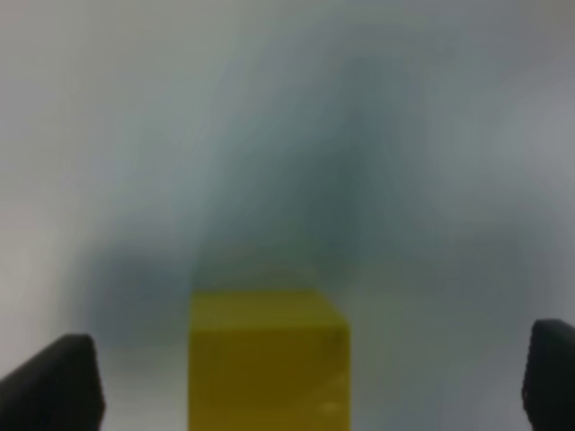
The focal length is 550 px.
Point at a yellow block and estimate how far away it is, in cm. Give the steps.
Location: (270, 350)
Opposite edges: (190, 360), (349, 360)
Size in pixels = 349 − 190 = 159 px
Actual size ≈ 3.9 cm
Depth = focal length × actual size ÷ size in pixels = 550 × 3.9 ÷ 159 = 13.5 cm
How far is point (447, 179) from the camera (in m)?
0.19
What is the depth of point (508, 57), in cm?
19.1
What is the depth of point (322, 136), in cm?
18.0
